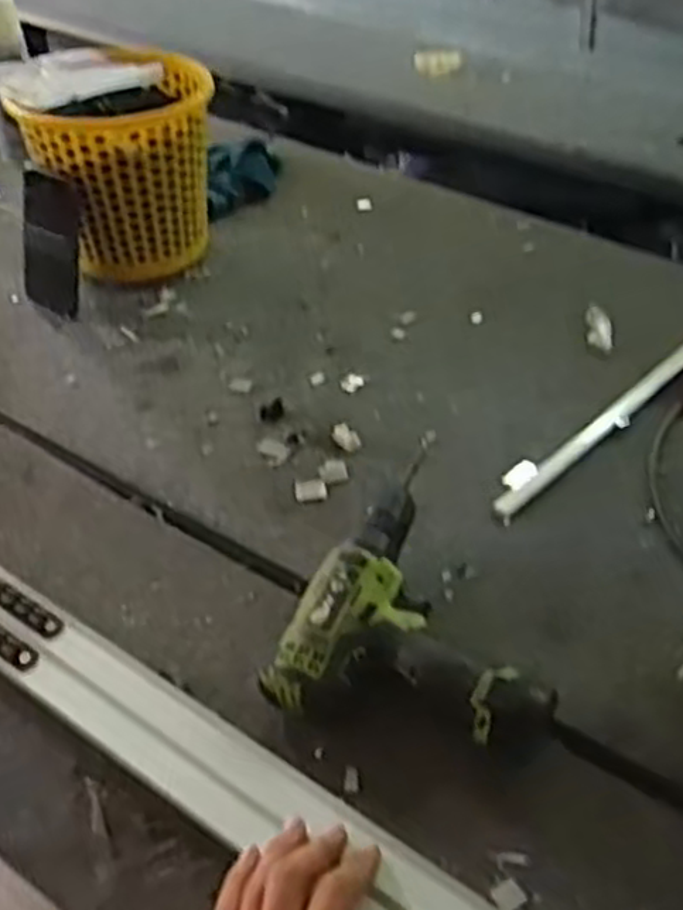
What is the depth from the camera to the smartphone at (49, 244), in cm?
98.1
